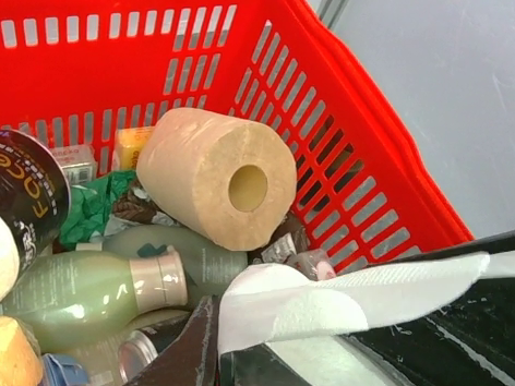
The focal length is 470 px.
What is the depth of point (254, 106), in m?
0.474
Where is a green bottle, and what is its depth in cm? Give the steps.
Location: (81, 292)
Edge pixels: (52, 255), (81, 343)
Size in the image = sqrt((81 - 52)^2 + (343 - 255)^2) = 93 px
Real size: about 7.5 cm
Distance = focal length * real size / size in the image = 470 * 7.5 / 93 = 37.9 cm
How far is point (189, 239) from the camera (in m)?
0.454
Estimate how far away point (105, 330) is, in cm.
37.7
